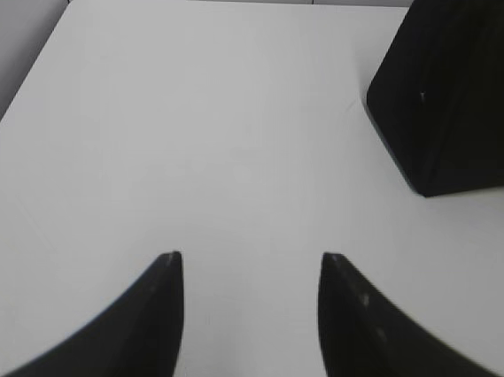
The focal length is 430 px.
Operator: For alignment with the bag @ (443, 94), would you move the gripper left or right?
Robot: right
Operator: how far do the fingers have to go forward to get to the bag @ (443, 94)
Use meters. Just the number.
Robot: 0.288
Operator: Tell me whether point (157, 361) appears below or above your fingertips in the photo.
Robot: below
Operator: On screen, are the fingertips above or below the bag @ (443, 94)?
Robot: below
